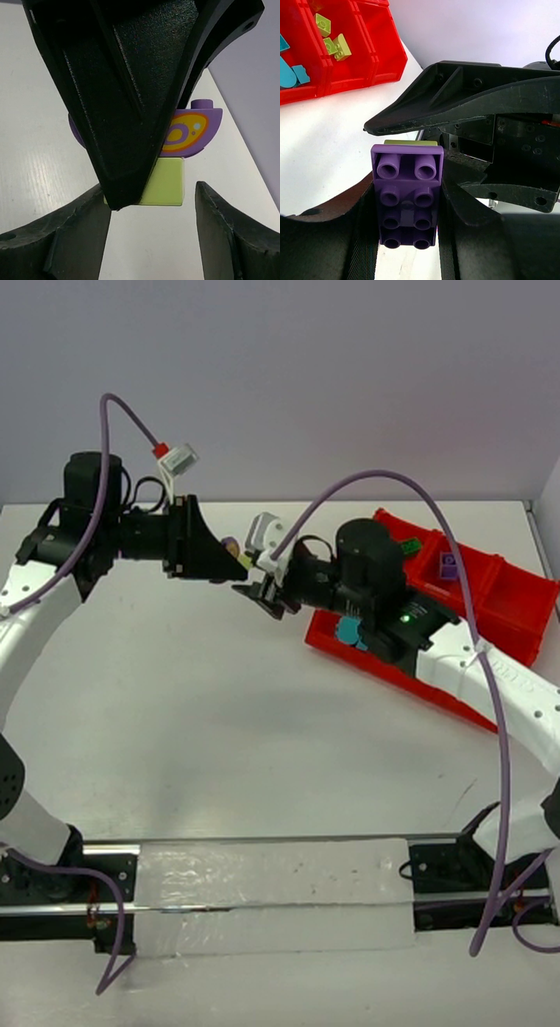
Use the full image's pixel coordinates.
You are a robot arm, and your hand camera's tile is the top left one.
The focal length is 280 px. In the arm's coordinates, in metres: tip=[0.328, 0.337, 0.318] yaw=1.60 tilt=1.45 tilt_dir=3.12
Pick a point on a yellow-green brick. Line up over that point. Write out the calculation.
Yellow-green brick: pixel (166, 184)
Going straight down, the gripper lands at: (152, 187)
Offset right in the picture ≈ -0.008 m, ignoring height (the point only appears right of the landing spot because of the viewpoint)
Offset up in the picture ≈ -0.017 m
Picture right, in the arm's axes = (cos(yaw), sin(yaw)) = (cos(1.60), sin(1.60)) = (-0.029, 1.000)
Picture up, in the arm's axes = (-sin(yaw), cos(yaw)) = (-1.000, -0.029)
Move = offset right · picture right + offset up · picture up = -0.008 · (-0.029, 1.000) + (-0.017) · (-1.000, -0.029) = (0.017, -0.008) m
Target = tip + move = (0.328, 0.337) + (0.017, -0.008) = (0.345, 0.329) m
Distance to move = √(0.017² + (-0.008)²) = 0.019 m
Lined up already (within 0.02 m)? 0.019 < 0.02, so yes
